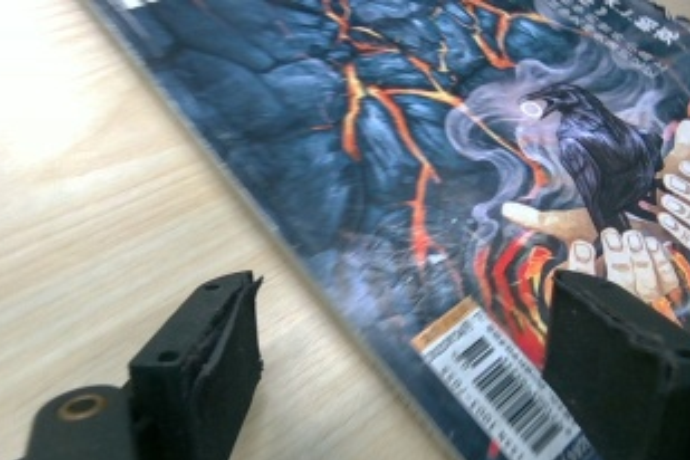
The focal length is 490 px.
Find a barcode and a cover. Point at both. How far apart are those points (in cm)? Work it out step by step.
Barcode: at (521, 407), depth ≈ 10.9 cm
Cover: at (470, 146), depth ≈ 14.7 cm
Offset across the image ≈ 6.8 cm
Depth offset = 14.7 − 10.9 = 3.8 cm
Total distance = √(offset across the image² + depth offset²) = √(6.8² + 3.8²) = 7.8 cm
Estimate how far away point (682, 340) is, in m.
0.068
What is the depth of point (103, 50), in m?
0.159
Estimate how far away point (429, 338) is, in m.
0.114
